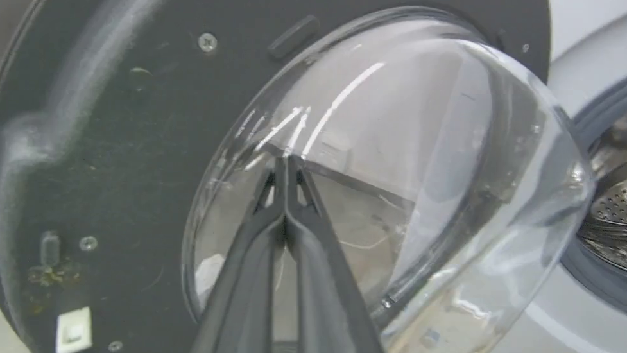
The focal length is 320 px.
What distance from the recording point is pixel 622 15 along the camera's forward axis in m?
0.306

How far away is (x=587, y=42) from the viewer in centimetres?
33.6

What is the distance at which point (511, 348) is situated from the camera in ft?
1.668

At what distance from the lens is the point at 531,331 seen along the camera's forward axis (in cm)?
48.2

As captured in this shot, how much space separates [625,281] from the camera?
1.383 feet

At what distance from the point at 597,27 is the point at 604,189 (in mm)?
202

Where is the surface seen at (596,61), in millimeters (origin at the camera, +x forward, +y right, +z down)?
(342, 313, -127)

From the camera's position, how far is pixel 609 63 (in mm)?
337

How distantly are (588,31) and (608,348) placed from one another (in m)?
0.420

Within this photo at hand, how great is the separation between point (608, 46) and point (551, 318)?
1.206ft

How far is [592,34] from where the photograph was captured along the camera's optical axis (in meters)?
0.331

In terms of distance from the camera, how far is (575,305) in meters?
0.451

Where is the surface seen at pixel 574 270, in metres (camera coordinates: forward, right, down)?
(0.437, 0.347, 0.125)

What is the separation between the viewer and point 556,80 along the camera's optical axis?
1.209ft

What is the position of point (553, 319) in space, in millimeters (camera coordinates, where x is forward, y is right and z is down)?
(469, 339, 203)
